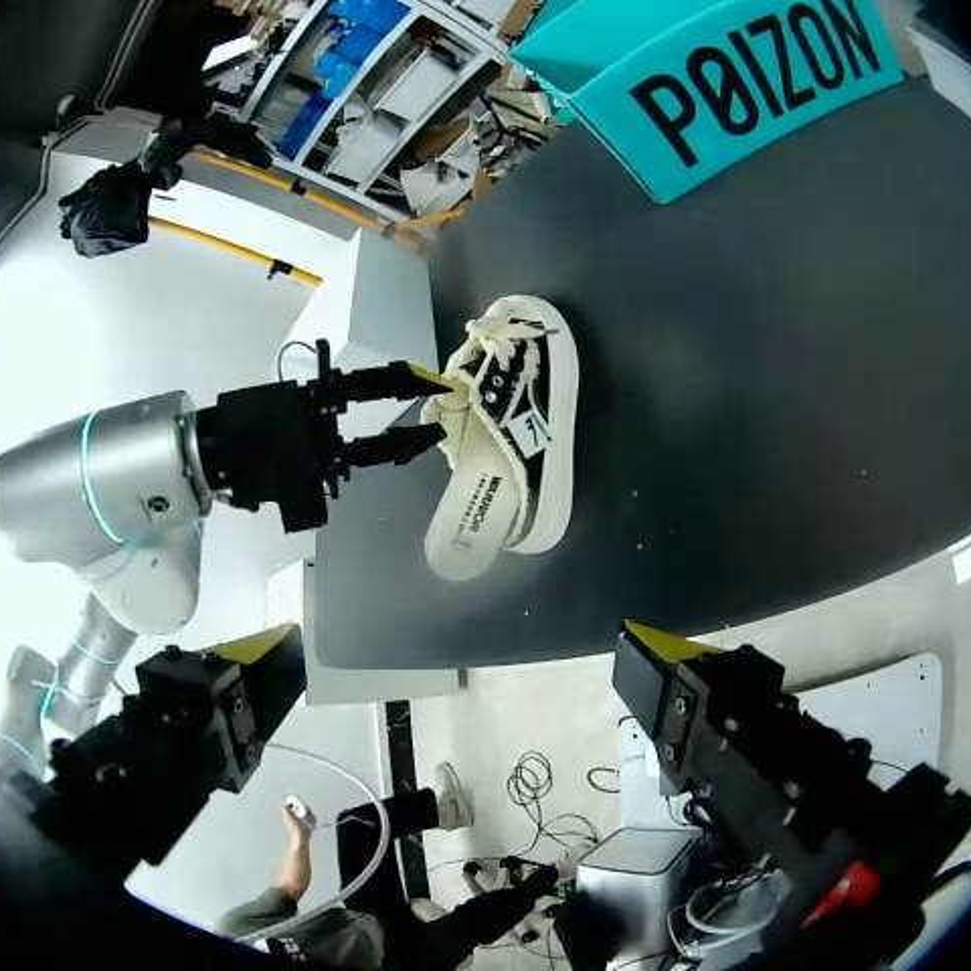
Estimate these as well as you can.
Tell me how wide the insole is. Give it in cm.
approx. 5.7 cm

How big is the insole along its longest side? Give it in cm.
approx. 11.3 cm

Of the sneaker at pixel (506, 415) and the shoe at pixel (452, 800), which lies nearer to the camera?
the sneaker

